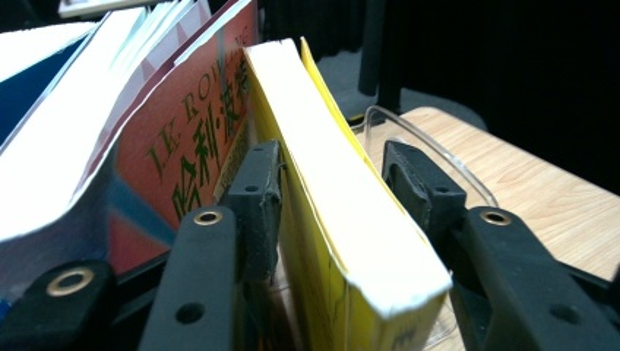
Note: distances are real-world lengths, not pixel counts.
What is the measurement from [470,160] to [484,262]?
0.400 metres

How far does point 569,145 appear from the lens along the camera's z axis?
988 millimetres

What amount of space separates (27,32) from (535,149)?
1.307 meters

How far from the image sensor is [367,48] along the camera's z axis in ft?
4.467

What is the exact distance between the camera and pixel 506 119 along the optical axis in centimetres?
113.1

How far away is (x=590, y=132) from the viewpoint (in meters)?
0.926

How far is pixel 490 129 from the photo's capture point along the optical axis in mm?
1209

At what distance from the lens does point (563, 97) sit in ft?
3.107

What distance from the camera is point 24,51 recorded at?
12.7 centimetres

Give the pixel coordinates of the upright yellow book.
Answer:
(344, 220)

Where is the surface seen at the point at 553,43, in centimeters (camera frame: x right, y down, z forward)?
(70.6, -38.5, 91.2)

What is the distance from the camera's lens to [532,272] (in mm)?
58

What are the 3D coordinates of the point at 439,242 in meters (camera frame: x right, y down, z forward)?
(0.033, 0.017, 0.080)

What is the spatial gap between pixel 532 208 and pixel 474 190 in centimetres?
22.3

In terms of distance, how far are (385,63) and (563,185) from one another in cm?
109.4

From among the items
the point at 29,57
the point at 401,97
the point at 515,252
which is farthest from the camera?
the point at 401,97

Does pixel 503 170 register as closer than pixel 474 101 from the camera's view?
Yes

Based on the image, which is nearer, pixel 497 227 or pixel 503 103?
pixel 497 227
